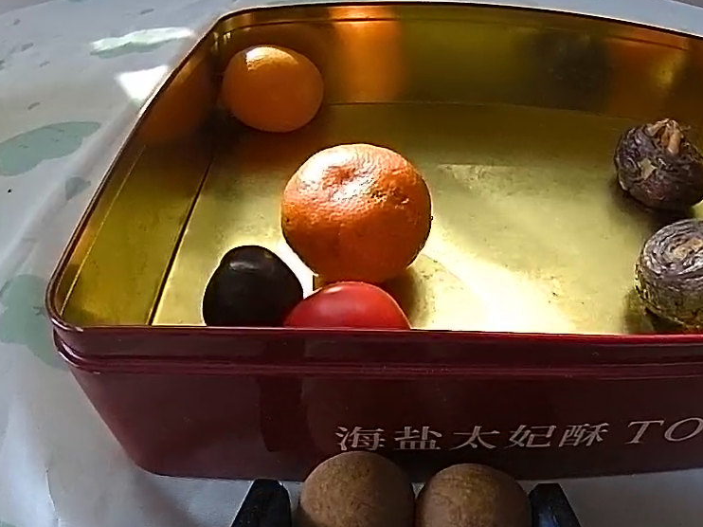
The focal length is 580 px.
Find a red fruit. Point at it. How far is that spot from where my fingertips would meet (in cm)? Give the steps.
Where the fingertips would meet: at (404, 494), depth: about 13.1 cm
Red fruit: at (348, 306), depth: about 12.9 cm
Ahead = object depth - fingertip depth = 12.9 - 13.1 = -0.2 cm
Right of the fingertips: about -1.3 cm
Down from the fingertips: about -4.3 cm
Straight-line distance = sqrt(ahead^2 + right^2 + down^2) = sqrt((-0.2)^2 + (-1.3)^2 + (-4.3)^2) = 4.5 cm
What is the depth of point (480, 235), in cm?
18.8
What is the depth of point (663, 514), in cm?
12.7
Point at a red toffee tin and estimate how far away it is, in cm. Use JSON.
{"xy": [593, 394], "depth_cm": 10.6}
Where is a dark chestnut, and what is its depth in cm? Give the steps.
Location: (250, 290)
Edges: (207, 285), (300, 285)
Size in pixels = 300 - 207 = 93 px
Actual size: about 2.4 cm
Depth = focal length * actual size / size in pixels = 580 * 2.4 / 93 = 15.0 cm
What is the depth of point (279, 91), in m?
0.207
